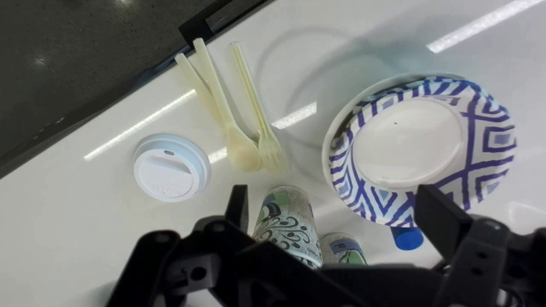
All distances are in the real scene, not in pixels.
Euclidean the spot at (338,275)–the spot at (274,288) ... 0.021 meters
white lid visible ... Y
